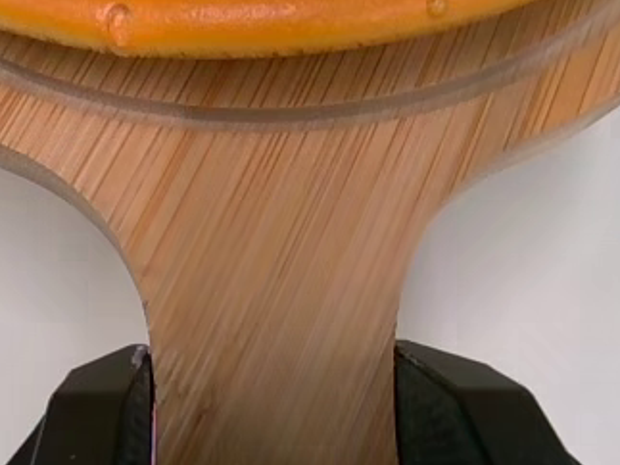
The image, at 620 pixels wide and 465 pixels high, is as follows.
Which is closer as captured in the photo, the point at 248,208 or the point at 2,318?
the point at 248,208

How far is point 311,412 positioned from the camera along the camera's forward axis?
0.304 feet

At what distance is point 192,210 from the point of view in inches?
3.96

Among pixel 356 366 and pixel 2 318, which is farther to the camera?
pixel 2 318

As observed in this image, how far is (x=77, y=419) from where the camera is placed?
7.0 cm

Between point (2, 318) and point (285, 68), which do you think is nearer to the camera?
point (285, 68)

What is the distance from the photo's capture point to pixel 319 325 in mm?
97

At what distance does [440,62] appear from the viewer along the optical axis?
110 millimetres

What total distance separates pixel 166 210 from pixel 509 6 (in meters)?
0.050

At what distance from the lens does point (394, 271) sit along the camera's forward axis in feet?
0.331

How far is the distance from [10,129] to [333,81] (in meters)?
0.046

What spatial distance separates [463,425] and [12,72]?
0.251ft

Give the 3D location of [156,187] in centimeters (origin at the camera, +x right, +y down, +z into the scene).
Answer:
(-2.1, -0.6, 10.2)

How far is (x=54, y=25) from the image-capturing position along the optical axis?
0.288 feet

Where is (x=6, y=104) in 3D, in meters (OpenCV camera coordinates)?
(-0.043, -0.018, 0.104)

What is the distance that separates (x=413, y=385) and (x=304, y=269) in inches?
0.83

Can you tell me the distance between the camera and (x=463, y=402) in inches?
3.01

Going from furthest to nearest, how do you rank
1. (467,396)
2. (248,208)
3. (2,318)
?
(2,318)
(248,208)
(467,396)

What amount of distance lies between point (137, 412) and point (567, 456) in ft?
0.139

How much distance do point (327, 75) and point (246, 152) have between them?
1.5cm

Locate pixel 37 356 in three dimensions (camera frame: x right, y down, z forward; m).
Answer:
(-0.065, 0.029, 0.172)

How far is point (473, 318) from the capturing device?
0.635ft

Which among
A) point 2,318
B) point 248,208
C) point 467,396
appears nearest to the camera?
point 467,396
